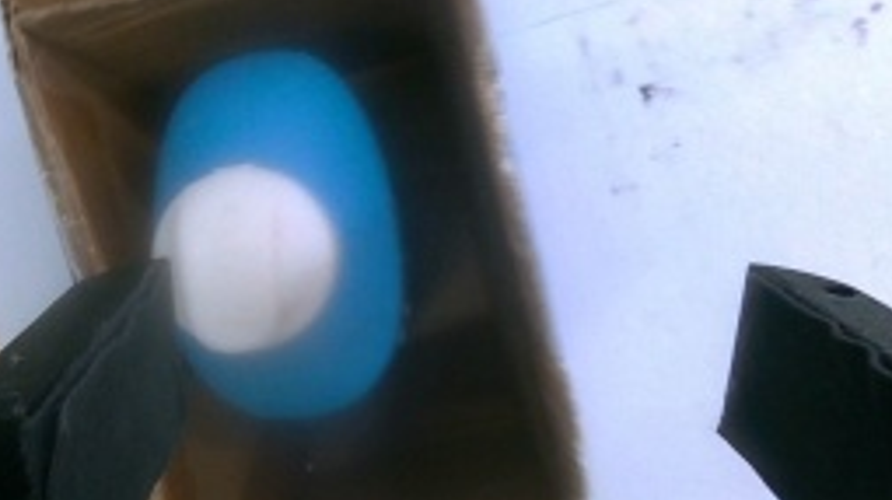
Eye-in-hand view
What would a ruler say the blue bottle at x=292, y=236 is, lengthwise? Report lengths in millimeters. 81
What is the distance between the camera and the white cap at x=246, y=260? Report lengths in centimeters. 12.7
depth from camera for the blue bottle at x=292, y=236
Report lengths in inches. 5.1
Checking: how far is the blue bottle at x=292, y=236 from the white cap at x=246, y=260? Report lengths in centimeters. 0.9
